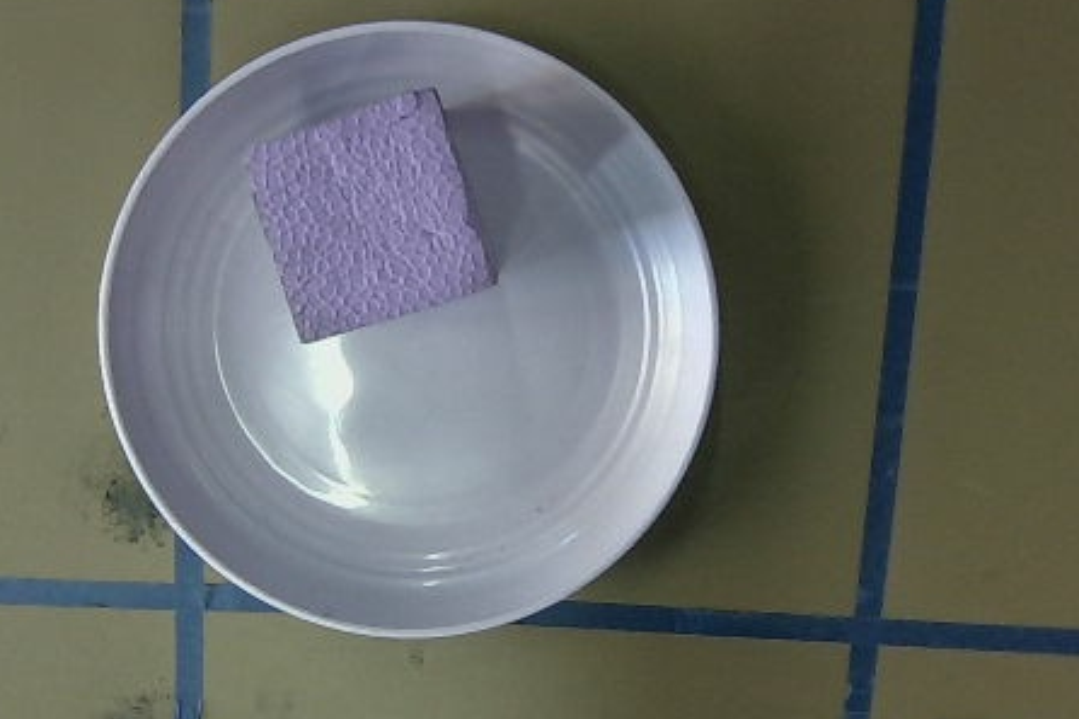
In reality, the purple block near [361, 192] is 2.4 inches wide.
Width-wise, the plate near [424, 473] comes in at 7.8 inches.
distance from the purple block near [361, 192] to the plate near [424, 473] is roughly 4.2 inches
